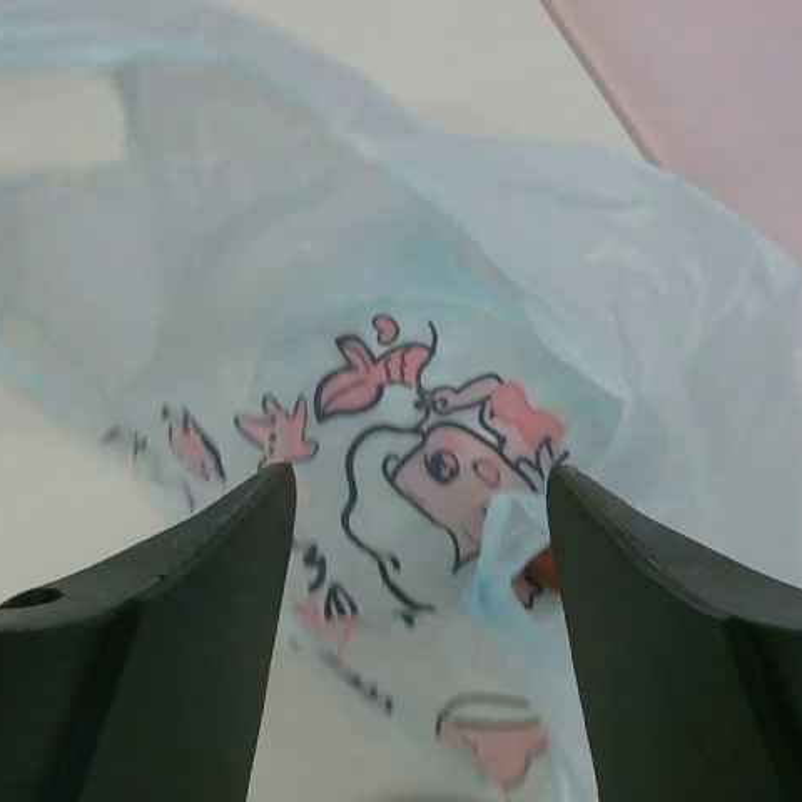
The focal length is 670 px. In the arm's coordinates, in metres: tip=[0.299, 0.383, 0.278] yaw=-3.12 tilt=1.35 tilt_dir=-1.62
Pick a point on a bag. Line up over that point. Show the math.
Bag: pixel (435, 318)
Going straight down, the gripper lands at: (288, 627)
Error right in the image ~ 0.090 m
Error up in the image ~ 0.221 m
Image right, in the arm's axes = (cos(yaw), sin(yaw)) = (cos(-3.12), sin(-3.12)) = (-1.000, -0.022)
Image up, in the arm's axes = (-sin(yaw), cos(yaw)) = (0.022, -1.000)
Move = error right * image right + error up * image up = 0.090 * (-1.000, -0.022) + 0.221 * (0.022, -1.000) = (-0.085, -0.223) m
Goal = tip + move = (0.299, 0.383) + (-0.085, -0.223) = (0.214, 0.160) m
Length of the move = sqrt((-0.085)**2 + (-0.223)**2) = 0.239 m
Already lined up (within 0.02 m)? 0.239 >= 0.02, so no
